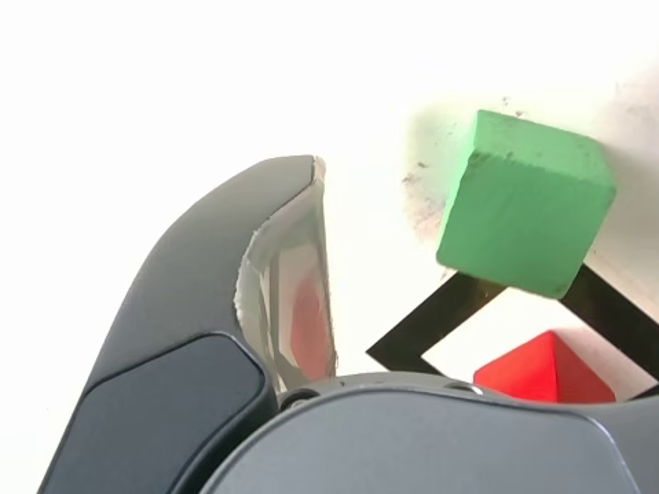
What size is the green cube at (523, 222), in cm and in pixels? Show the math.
Physical size ≈ 5.2 cm
Opposite edges: (506, 284), (551, 128)
Apparent size = √((551 − 506)² + (284 − 128)²) = 162 px
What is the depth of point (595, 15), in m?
0.160
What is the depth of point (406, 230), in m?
0.211
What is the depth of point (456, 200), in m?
0.155
